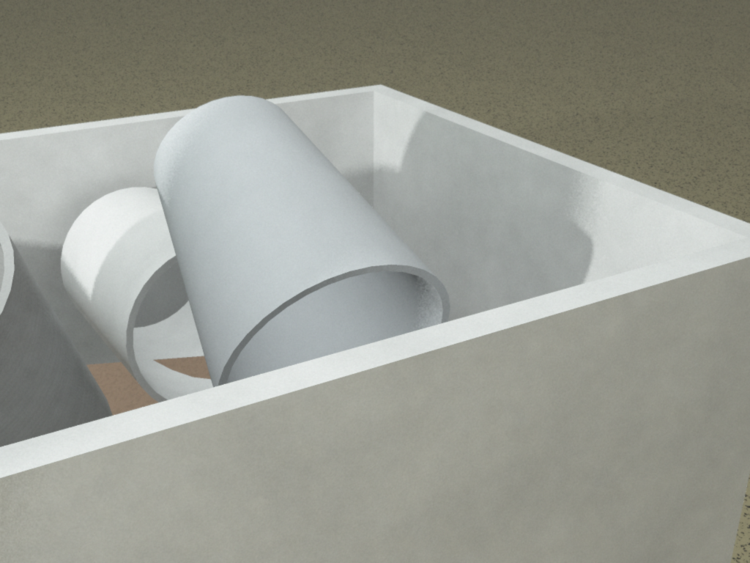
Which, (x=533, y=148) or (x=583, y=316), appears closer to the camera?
(x=583, y=316)

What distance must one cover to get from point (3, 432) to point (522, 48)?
5.661 ft

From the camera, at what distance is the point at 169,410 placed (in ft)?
0.752

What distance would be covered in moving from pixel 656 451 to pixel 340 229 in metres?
0.144

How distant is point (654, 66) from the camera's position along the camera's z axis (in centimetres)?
170.3

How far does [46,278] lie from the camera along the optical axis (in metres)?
0.490

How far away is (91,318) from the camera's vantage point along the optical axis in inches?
17.20

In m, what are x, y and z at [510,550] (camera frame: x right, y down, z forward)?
(0.047, 0.092, 0.311)

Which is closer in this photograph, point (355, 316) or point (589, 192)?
point (355, 316)

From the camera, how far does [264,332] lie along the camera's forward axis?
0.366m

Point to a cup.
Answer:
(280, 245)

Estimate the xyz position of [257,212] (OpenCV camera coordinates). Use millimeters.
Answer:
(-40, -23, 309)

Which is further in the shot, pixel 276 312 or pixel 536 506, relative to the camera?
pixel 536 506

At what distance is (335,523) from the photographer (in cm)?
26.3

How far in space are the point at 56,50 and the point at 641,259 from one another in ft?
5.586

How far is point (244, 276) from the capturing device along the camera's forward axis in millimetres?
295

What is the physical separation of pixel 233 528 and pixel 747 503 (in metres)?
0.399

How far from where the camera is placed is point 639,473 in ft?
1.095
